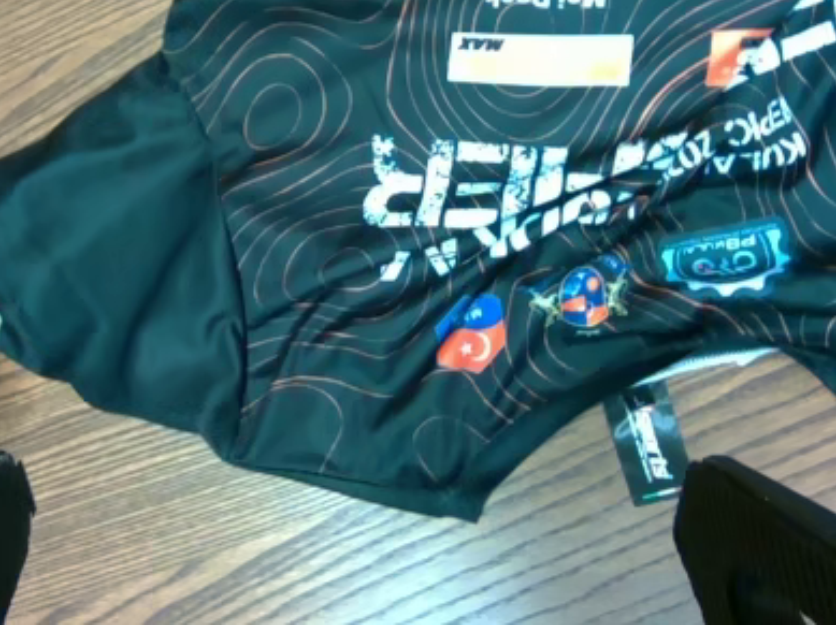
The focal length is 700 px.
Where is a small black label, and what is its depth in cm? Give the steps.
Location: (647, 434)
Endpoints: (632, 387), (665, 496)
Size in pixels = sqrt((665 - 632)**2 + (496 - 387)**2) = 114 px
Real size ~ 5.1 cm
Distance = focal length * real size / size in pixels = 700 * 5.1 / 114 = 31.3 cm
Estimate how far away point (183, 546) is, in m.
0.352
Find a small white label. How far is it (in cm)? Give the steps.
Location: (495, 59)
Endpoints: (450, 59), (630, 62)
Size in pixels = sqrt((630 - 450)**2 + (62 - 59)**2) = 180 px
Real size ~ 8.7 cm
Distance = focal length * real size / size in pixels = 700 * 8.7 / 180 = 33.8 cm
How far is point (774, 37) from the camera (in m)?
0.310
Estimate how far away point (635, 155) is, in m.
0.329
